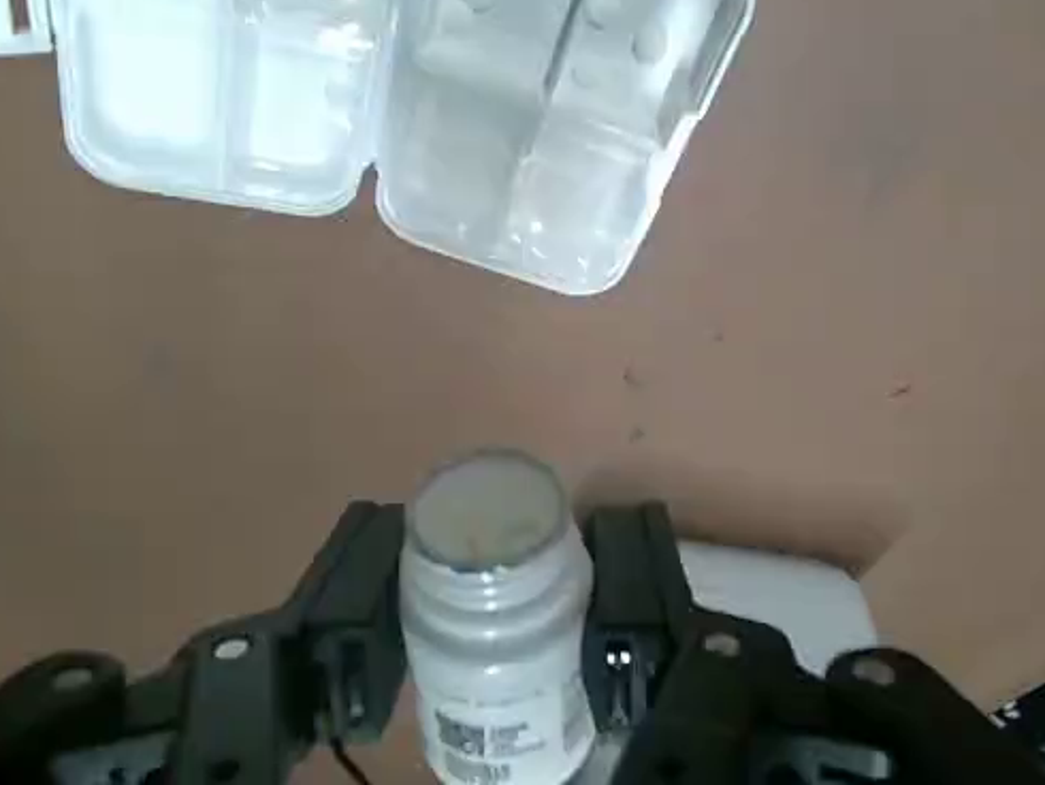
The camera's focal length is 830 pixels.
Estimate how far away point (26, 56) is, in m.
0.223
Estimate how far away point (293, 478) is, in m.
0.356
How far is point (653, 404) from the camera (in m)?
0.320
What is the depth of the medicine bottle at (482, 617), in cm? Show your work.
True size: about 2.6 cm
Endpoints: (402, 619), (585, 616)
Apparent size = sqrt((585 - 402)^2 + (619 - 616)^2) = 183 px
Distance = focal length * true size / apparent size = 830 * 2.6 / 183 = 11.8 cm
